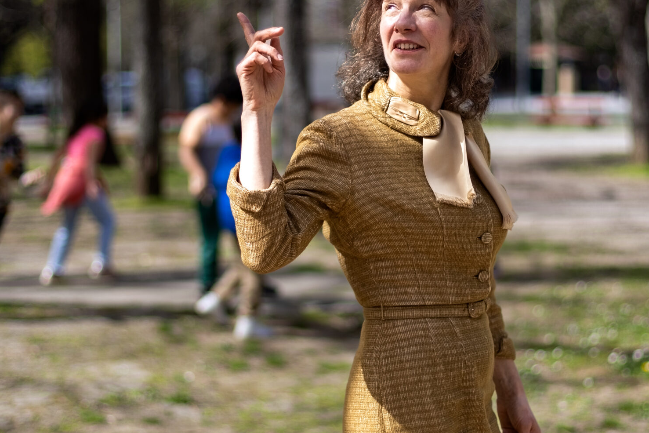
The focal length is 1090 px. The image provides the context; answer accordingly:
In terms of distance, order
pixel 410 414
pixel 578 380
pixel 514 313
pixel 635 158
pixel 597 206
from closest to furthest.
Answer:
pixel 410 414 → pixel 578 380 → pixel 514 313 → pixel 597 206 → pixel 635 158

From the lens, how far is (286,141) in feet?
44.1

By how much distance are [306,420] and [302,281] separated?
12.5 feet

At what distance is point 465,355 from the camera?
2.34 meters

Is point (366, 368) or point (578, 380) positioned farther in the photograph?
point (578, 380)

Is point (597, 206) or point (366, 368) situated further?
point (597, 206)

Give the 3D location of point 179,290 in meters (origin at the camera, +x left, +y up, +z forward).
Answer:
(1.29, -0.66, 9.89)

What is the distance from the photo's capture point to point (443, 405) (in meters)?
2.30

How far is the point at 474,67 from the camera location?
2535mm

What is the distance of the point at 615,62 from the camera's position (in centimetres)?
6659

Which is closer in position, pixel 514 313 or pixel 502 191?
pixel 502 191

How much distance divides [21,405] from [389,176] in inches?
191

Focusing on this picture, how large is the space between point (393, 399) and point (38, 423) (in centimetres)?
446

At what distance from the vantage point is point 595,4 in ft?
158

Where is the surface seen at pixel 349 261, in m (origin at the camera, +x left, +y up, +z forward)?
(-0.06, -0.10, 2.38)

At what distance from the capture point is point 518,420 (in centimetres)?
268

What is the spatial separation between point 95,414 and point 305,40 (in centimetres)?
752

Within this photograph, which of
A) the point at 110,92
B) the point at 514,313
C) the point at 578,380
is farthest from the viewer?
the point at 110,92

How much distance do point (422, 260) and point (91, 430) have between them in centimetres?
438

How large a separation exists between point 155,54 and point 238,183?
46.0 feet

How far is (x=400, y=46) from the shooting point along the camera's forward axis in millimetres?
2384

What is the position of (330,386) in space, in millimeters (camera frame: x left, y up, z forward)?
(-39, -1123, 7242)

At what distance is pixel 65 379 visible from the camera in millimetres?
7121
